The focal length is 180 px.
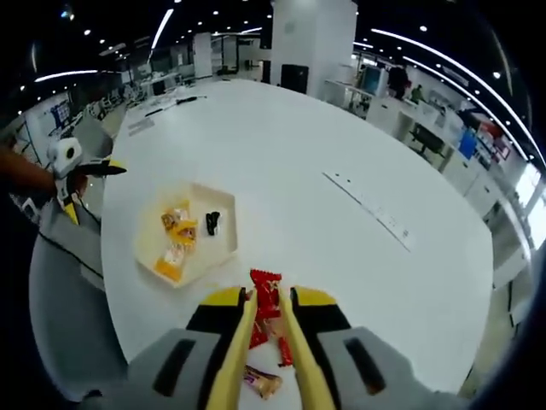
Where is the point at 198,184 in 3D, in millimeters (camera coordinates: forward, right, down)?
(353, -149, -52)

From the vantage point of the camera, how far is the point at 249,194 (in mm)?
387

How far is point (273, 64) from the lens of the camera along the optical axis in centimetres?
244.6

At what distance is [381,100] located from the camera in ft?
5.044

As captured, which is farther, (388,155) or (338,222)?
(388,155)

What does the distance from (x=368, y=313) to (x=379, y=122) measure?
2278 mm

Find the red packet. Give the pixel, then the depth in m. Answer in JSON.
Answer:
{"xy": [264, 299], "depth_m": 0.115}

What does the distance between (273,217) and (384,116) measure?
2189mm

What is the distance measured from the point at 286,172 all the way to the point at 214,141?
0.274 m

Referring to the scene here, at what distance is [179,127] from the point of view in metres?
0.629

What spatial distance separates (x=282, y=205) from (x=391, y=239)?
9.93 inches

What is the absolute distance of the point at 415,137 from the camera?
2.008 meters

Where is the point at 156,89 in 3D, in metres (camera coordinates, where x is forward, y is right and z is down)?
(3.477, -3.212, -3.422)

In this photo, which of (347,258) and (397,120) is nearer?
(347,258)

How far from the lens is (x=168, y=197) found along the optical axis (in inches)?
13.35

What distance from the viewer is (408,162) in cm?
55.4

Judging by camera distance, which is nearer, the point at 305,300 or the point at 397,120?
the point at 305,300

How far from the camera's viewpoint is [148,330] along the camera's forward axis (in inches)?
7.40
